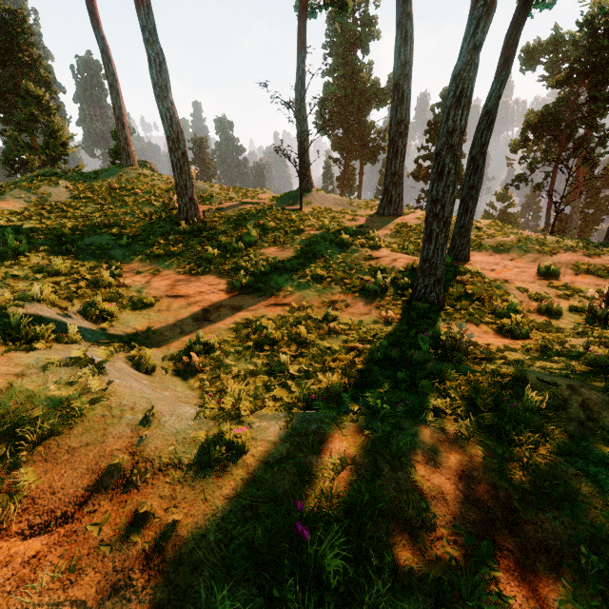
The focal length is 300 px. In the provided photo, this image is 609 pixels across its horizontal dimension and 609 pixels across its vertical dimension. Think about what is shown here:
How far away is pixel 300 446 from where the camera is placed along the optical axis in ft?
8.69

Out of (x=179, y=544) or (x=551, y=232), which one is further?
(x=551, y=232)

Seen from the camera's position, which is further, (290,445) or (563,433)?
(563,433)

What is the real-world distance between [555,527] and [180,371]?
5.35 meters

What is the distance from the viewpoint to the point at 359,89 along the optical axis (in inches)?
2039

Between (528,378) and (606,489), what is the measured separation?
1475 millimetres

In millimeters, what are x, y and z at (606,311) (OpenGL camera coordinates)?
(7217, -170, -7273)

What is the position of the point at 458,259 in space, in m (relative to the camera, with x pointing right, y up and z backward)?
(6.11, 1.80, -12.10)

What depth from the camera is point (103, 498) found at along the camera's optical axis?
7.59 feet

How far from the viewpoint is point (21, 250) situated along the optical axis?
28.1 feet

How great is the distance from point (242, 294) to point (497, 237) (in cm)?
1288

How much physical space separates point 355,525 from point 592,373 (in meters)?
4.67

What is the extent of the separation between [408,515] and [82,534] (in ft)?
7.50

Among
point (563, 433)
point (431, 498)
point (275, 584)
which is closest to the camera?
point (275, 584)

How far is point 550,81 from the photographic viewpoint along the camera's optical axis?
31453mm

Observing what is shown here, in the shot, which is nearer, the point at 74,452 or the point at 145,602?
the point at 145,602

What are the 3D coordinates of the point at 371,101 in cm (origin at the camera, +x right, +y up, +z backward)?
(1161, 3517, -5272)

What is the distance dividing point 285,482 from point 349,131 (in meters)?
59.3

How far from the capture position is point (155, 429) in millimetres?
2859

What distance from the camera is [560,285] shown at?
10.0 m

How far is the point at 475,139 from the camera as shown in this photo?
10.8m

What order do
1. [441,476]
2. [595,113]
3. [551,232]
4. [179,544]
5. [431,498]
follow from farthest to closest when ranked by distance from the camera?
1. [595,113]
2. [551,232]
3. [441,476]
4. [431,498]
5. [179,544]

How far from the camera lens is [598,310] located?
289 inches
